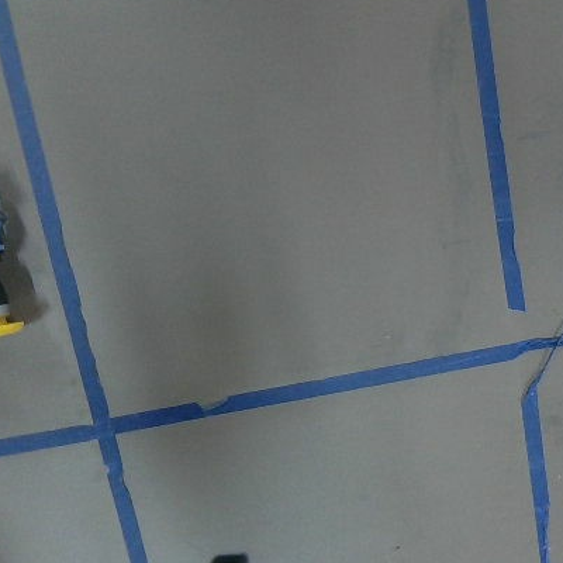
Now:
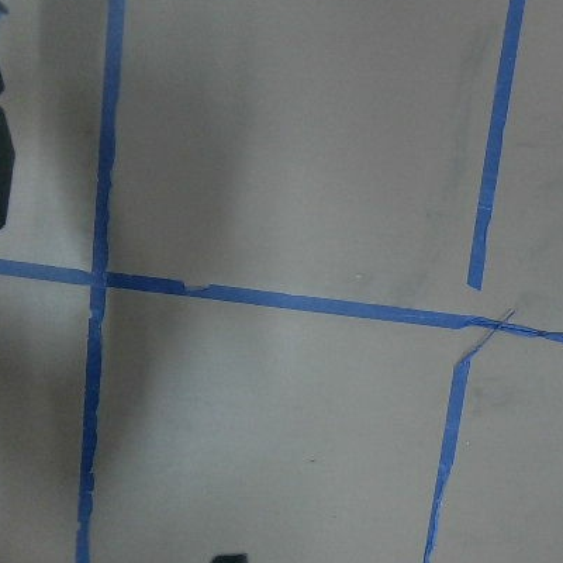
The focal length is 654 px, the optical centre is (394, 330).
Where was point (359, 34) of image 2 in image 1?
[308, 70]
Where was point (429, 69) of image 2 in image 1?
[399, 85]
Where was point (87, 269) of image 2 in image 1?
[88, 422]
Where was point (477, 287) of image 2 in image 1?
[521, 308]
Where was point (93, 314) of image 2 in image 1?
[110, 468]
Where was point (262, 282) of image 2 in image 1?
[284, 376]
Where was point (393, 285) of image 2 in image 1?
[428, 334]
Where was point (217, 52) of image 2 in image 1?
[156, 140]
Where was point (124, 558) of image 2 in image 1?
out of view
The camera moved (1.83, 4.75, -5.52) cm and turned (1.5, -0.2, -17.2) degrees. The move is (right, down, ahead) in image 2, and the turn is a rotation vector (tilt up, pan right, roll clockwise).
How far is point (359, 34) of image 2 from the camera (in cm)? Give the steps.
In image 1: (308, 70)
Lens distortion: small
With the camera's turn undone = (308, 70) rotated by (-1.5, 0.2, 17.2) degrees = (388, 76)
Disparity in y = 76 - 34 = 42 px
Pixels from centre = 76 - 330 = -254 px
Depth = (focal length * move down - pixels from centre * move ahead) / disparity = (654 * 4.75 - (-254) * (-5.52)) / 42 = (3106.5 - 1402.08) / 42 = 1704.42 / 42 = 40.6 cm
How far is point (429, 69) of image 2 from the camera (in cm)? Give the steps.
In image 1: (399, 85)
Lens distortion: small
With the camera's turn undone = (399, 85) rotated by (-1.5, 0.2, 17.2) degrees = (470, 117)
Disparity in y = 117 - 69 = 48 px
Pixels from centre = 117 - 330 = -213 px
Depth = (focal length * move down - pixels from centre * move ahead) / disparity = (654 * 4.75 - (-213) * (-5.52)) / 48 = (3106.5 - 1175.76) / 48 = 1930.74 / 48 = 40.2 cm
